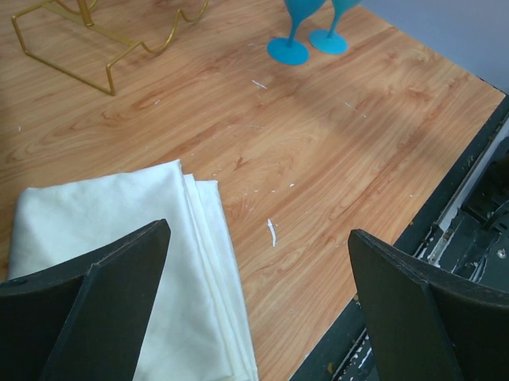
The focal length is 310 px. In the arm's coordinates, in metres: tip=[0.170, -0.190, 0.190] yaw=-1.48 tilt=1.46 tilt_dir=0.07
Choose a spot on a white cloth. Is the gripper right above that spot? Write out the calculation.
White cloth: at (196, 340)
Where the gripper would land: (232, 311)
Error right in the image: about -0.029 m
Error up in the image: about -0.029 m
Image right, in the arm's axes = (cos(yaw), sin(yaw)) = (cos(-1.48), sin(-1.48)) = (0.091, -0.996)
Image up, in the arm's axes = (-sin(yaw), cos(yaw)) = (0.996, 0.091)
Move = error right * image right + error up * image up = -0.029 * (0.091, -0.996) + (-0.029) * (0.996, 0.091) = (-0.032, 0.026) m
Target = tip + move = (0.170, -0.190) + (-0.032, 0.026) = (0.138, -0.164) m
Distance to move = sqrt((-0.032)^2 + 0.026^2) = 0.041 m
Lined up (within 0.02 m)? 0.041 >= 0.02, so no
